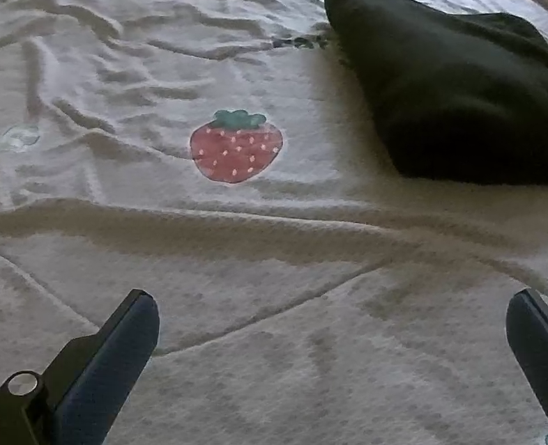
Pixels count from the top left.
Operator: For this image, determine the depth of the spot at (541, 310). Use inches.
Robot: 3.5
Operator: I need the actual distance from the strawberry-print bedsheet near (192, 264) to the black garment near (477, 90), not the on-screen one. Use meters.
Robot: 0.183
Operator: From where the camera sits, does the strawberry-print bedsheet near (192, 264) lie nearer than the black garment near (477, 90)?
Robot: Yes
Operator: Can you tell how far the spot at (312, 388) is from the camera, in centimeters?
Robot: 15.4
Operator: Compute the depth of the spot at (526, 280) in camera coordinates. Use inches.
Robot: 7.5
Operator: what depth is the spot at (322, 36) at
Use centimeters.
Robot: 36.6
